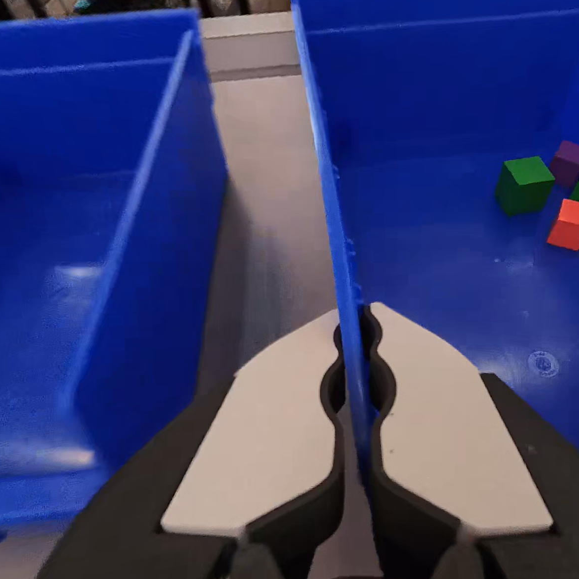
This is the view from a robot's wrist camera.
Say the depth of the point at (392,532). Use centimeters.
6.6

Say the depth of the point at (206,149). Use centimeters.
28.5

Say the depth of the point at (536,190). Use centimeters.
24.0

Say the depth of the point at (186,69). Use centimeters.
25.3

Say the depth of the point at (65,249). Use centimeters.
32.3

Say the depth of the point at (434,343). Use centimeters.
9.9

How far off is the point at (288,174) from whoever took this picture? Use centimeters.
34.7

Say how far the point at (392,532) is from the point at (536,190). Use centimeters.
24.7

